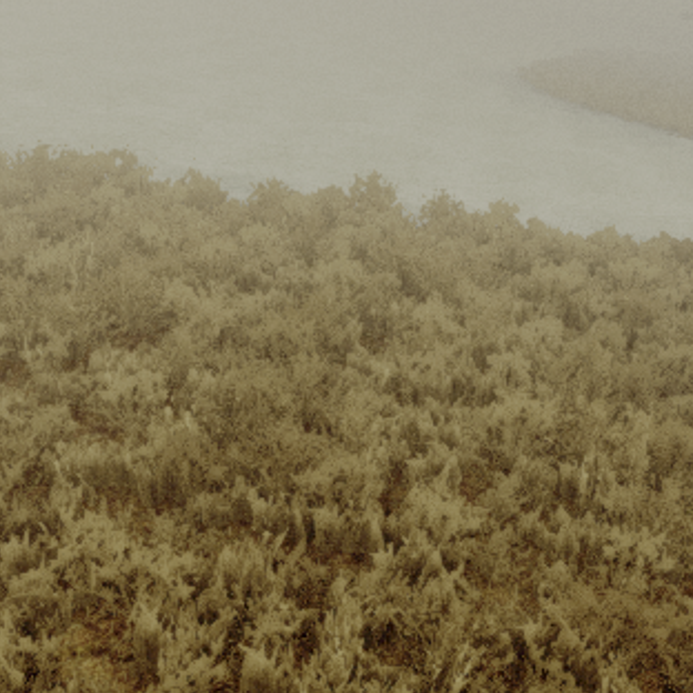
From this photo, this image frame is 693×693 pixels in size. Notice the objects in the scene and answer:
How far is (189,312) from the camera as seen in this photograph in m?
7.03

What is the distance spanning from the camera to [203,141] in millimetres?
15406

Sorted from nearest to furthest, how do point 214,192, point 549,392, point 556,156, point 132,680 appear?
point 132,680, point 549,392, point 214,192, point 556,156

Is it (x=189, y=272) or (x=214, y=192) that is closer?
(x=189, y=272)

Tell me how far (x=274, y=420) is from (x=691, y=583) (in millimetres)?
3354

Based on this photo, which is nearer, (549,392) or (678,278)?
(549,392)

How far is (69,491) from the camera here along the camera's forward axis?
5013 millimetres

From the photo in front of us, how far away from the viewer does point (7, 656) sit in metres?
4.07

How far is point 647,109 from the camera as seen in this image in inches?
920

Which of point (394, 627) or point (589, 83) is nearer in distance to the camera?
point (394, 627)

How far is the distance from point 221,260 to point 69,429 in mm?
3055

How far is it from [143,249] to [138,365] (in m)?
2.70

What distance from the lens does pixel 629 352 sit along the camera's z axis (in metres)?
8.07

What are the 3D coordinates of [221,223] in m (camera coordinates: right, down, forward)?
(-1.63, -1.70, 9.78)

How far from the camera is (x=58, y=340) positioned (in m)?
6.41

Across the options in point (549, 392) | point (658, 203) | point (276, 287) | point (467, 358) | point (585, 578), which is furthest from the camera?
point (658, 203)

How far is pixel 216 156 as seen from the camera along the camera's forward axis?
47.0ft

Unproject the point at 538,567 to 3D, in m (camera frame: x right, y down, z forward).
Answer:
(1.34, 1.49, 4.92)

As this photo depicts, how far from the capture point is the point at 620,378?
20.9 ft

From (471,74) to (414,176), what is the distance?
17.0 m

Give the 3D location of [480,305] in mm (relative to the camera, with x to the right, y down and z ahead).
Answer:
(1476, -463, 7550)

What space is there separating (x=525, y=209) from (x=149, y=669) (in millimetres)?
10949
